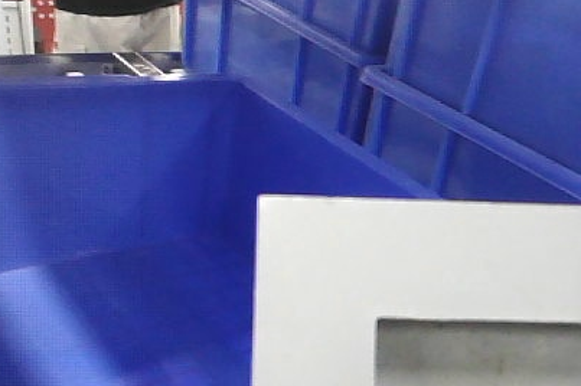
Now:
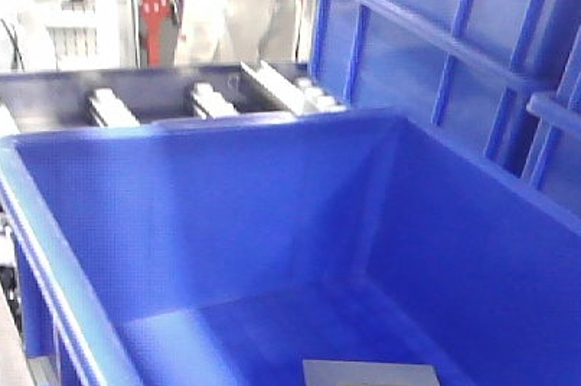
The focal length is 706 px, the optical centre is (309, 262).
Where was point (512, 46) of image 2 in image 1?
[351, 26]
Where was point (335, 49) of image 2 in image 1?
[204, 38]
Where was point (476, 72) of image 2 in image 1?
[322, 51]
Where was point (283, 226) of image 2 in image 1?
[130, 185]
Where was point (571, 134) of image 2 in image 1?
[398, 100]
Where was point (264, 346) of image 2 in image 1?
[113, 296]
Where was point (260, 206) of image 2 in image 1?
[104, 165]
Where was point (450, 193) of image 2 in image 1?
[281, 149]
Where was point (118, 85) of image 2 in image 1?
out of view
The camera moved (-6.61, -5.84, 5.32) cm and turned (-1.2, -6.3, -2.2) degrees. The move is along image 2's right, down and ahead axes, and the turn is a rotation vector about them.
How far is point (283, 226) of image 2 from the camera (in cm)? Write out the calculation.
In image 1: (130, 185)
Lens distortion: small
Without the rotation = (130, 185) rotated by (1.2, 6.3, 2.2) degrees = (214, 167)
Parallax in x = 214 - 283 = -69 px
Pixels from centre = 214 - 309 = -95 px
Depth = (focal length * move right - pixels from centre * move ahead) / parallax = (706 * (-6.61) - (-95) * 5.32) / (-69) = (-4666.66 - (-505.4)) / (-69) = -4161.26 / (-69) = 60.3 cm
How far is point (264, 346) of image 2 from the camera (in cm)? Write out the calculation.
In image 1: (113, 296)
Lens distortion: small
Without the rotation = (113, 296) rotated by (1.2, 6.3, 2.2) degrees = (194, 275)
Parallax in y = 275 - 346 = -71 px
Pixels from centre = 275 - 262 = 13 px
Depth = (focal length * move down - pixels from centre * move ahead) / parallax = (706 * (-5.84) - 13 * 5.32) / (-71) = (-4123.04 - 69.16) / (-71) = -4192.2 / (-71) = 59.0 cm
